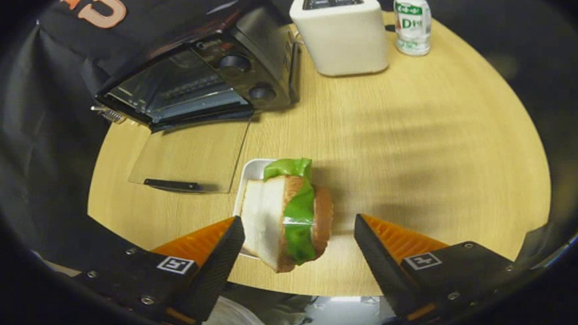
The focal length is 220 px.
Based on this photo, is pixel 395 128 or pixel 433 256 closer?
pixel 433 256

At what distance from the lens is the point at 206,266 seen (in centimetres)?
9.1

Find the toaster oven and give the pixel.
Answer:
(199, 66)

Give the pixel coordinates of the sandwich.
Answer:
(289, 214)

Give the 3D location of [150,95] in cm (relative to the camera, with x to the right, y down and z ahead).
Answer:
(-32.2, -16.7, 40.4)

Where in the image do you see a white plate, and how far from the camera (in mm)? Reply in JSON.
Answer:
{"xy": [251, 171], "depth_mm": 292}

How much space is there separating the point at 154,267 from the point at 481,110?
0.445 m

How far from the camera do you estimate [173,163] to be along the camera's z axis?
40.4 cm

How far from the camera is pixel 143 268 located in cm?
7.1

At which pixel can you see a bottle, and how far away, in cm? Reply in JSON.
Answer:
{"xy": [412, 18], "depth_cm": 22.8}

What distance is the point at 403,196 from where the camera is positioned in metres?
0.258

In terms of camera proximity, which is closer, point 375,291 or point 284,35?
point 375,291

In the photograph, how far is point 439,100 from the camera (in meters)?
0.277

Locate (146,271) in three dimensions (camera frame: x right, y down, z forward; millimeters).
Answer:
(-63, 57, 69)

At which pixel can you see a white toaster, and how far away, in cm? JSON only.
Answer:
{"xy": [342, 30], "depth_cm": 24.2}

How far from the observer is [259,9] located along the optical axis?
252 millimetres

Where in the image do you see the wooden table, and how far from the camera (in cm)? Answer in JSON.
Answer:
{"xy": [432, 137], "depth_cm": 26.7}

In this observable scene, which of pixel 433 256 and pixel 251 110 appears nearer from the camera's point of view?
pixel 433 256

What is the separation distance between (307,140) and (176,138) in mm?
294

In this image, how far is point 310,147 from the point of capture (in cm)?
32.2

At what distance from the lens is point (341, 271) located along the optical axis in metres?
0.251

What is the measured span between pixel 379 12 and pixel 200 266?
0.350 meters

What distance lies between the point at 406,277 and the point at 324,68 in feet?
1.153
